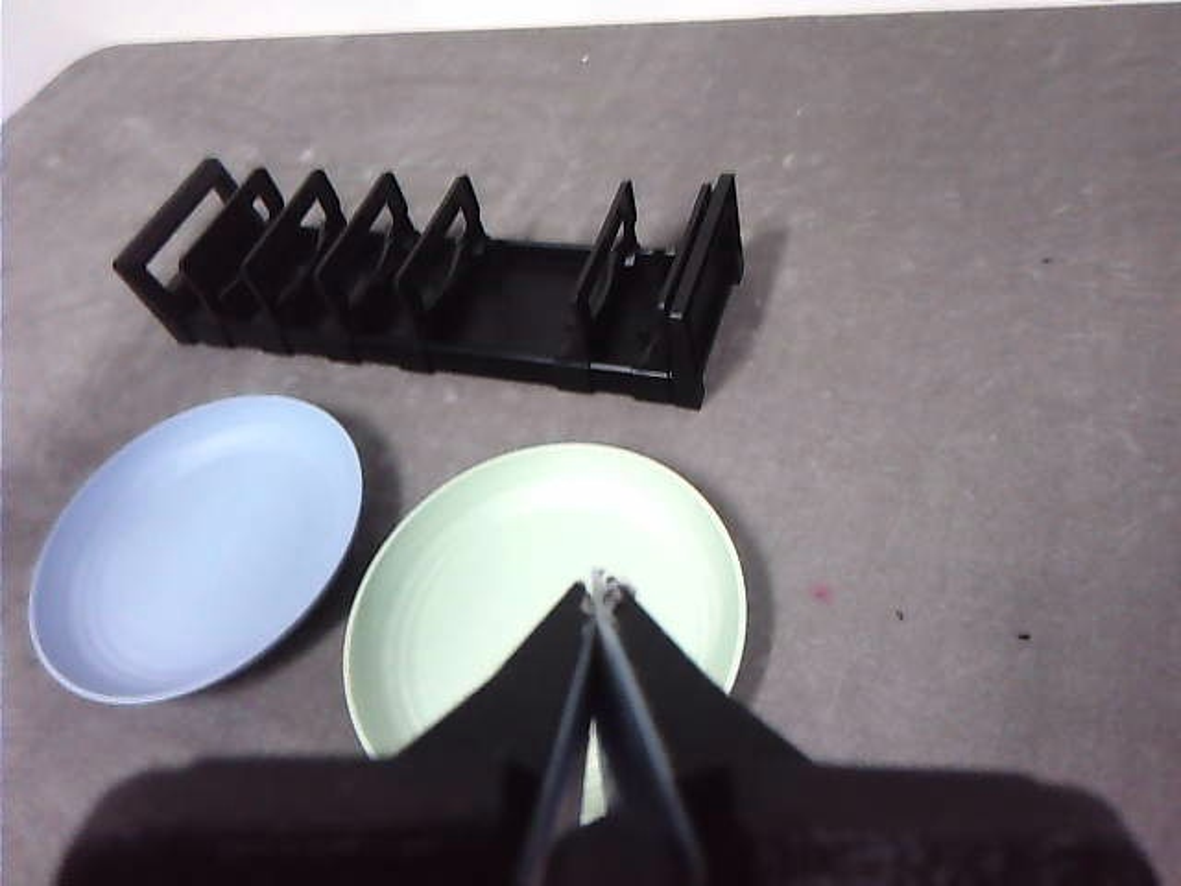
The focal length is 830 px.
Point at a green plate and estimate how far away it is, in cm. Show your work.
Position in the image: (486, 554)
Endpoints: (349, 623), (733, 548)
Size in the image = sqrt((733 - 349)^2 + (623 - 548)^2) = 391 px
Physical size: about 20.1 cm
Distance from the camera = focal length * physical size / size in the image = 830 * 20.1 / 391 = 42.7 cm
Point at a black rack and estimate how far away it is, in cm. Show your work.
Position in the image: (613, 314)
Endpoints: (118, 273), (727, 291)
Size in the image = sqrt((727 - 118)^2 + (291 - 273)^2) = 609 px
Physical size: about 41.0 cm
Distance from the camera = focal length * physical size / size in the image = 830 * 41.0 / 609 = 55.9 cm
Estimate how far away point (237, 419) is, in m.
0.535
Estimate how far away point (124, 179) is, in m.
0.775
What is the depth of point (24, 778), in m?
0.434
